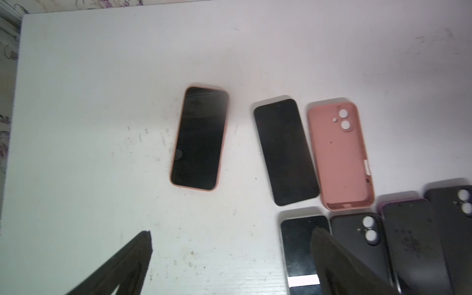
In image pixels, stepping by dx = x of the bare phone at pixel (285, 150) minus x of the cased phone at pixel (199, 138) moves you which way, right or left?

Right

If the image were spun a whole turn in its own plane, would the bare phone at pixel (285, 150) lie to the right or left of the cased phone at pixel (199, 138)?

Right

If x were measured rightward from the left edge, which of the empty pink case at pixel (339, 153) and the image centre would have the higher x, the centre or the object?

The object

